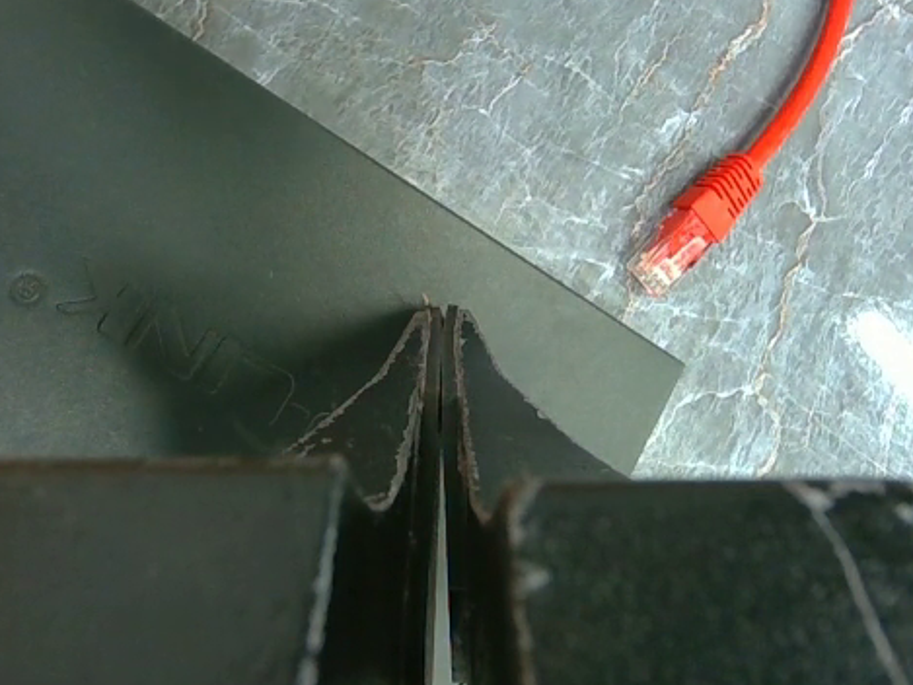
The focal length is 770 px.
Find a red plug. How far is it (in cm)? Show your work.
Location: (709, 207)
Edge pixels: (639, 280), (753, 166)
Size in pixels = √((753 − 639)² + (280 − 166)²) = 161 px
Actual size ≈ 4.4 cm
Distance from the camera = focal length × actual size ÷ size in pixels = 770 × 4.4 ÷ 161 = 21.0 cm
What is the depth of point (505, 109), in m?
0.189
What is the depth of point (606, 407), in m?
0.164
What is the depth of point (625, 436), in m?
0.165
